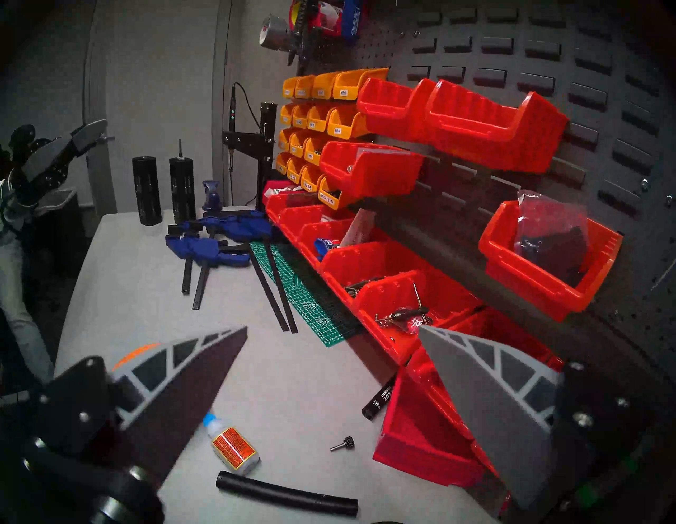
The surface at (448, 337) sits 9cm from the camera.
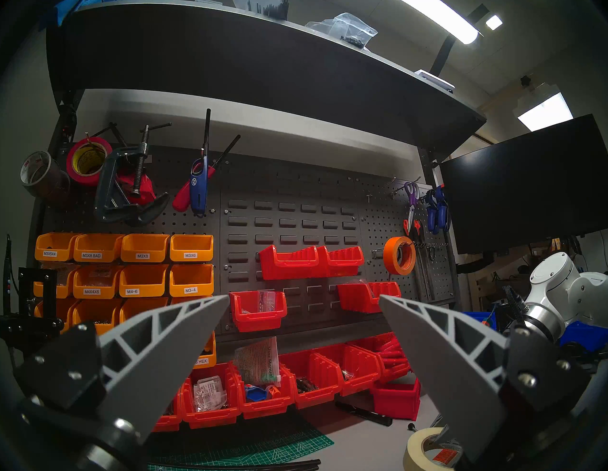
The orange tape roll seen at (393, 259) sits 67cm from the camera.
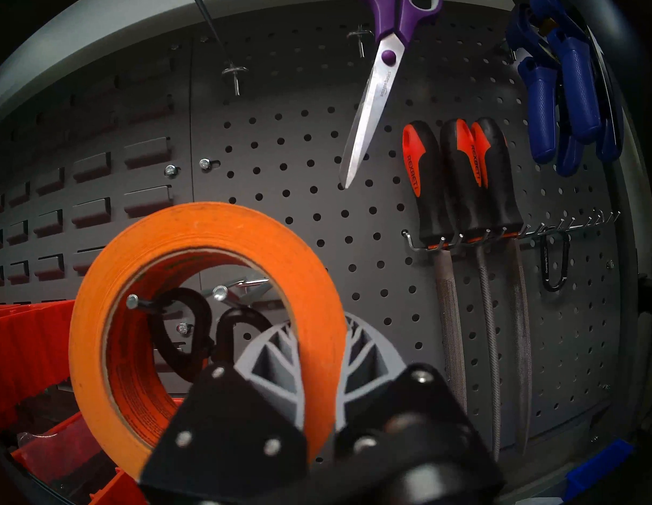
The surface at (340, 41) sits 24cm from the camera.
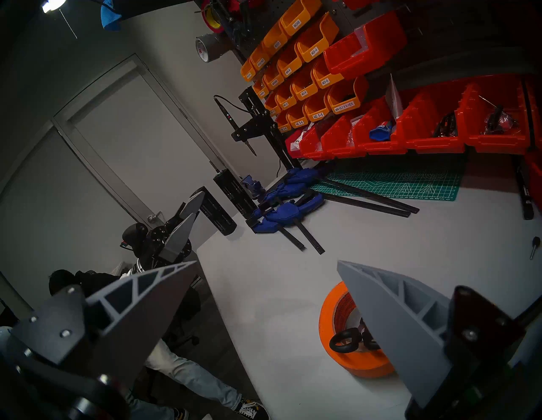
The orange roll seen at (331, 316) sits 24cm from the camera.
